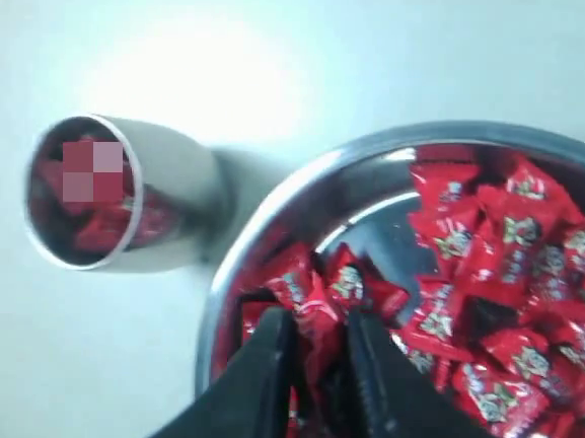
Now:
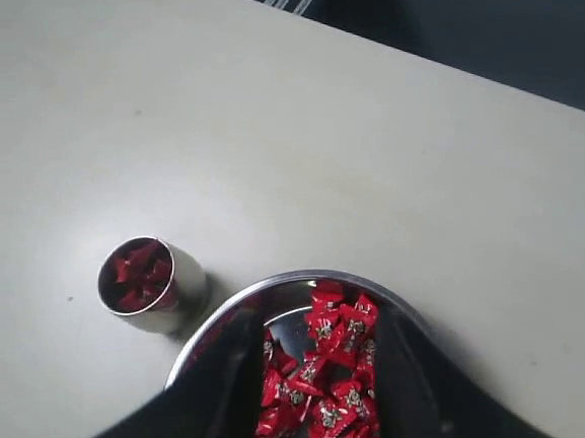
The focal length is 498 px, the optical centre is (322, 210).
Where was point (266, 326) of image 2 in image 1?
[338, 239]
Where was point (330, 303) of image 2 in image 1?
[454, 185]
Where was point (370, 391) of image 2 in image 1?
[566, 349]
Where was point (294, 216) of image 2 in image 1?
[353, 15]
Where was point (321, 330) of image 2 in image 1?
[447, 241]
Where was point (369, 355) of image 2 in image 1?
[553, 278]
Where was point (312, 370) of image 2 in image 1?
[443, 317]
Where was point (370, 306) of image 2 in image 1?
[545, 183]
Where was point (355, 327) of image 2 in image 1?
[519, 234]
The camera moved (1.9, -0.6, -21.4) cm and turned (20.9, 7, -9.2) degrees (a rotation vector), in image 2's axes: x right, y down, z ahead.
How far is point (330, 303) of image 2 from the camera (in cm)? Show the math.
Match in image 1: (454, 185)
Lens distortion: small
With the camera's turn undone = (454, 185) rotated by (-20.9, -7, 9.2) degrees = (383, 388)
Disparity in y = 388 - 303 = 85 px
Pixels from centre = 388 - 210 = 178 px
Depth = (focal length * move down - pixels from centre * move ahead) / disparity = (498 * (-0.6) - 178 * (-21.4)) / 85 = (-298.8 - (-3809.2)) / 85 = 3510.4 / 85 = 41.3 cm
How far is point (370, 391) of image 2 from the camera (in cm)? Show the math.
Match in image 1: (566, 349)
Lens distortion: small
With the camera's turn undone = (566, 349) rotated by (-20.9, -7, 9.2) degrees = (491, 605)
Disparity in y = 605 - 391 = 214 px
Pixels from centre = 605 - 210 = 395 px
Depth = (focal length * move down - pixels from centre * move ahead) / disparity = (498 * (-0.6) - 395 * (-21.4)) / 214 = (-298.8 - (-8453)) / 214 = 8154.2 / 214 = 38.1 cm
